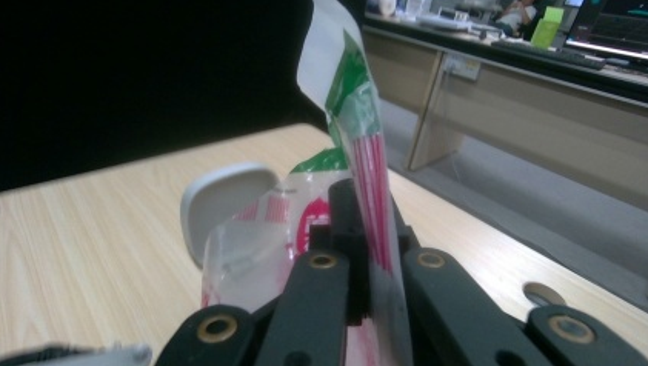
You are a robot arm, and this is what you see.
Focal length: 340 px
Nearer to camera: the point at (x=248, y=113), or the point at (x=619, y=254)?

The closer one is the point at (x=248, y=113).

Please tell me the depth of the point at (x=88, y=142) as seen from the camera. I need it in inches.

Around 31.8 inches.

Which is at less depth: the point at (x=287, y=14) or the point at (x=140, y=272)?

The closer one is the point at (x=140, y=272).

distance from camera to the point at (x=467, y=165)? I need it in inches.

Somewhere near 84.5 inches.

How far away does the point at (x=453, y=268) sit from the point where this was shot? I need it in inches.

I'd estimate 2.7 inches.

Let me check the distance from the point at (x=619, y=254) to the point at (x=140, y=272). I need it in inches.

79.1 inches

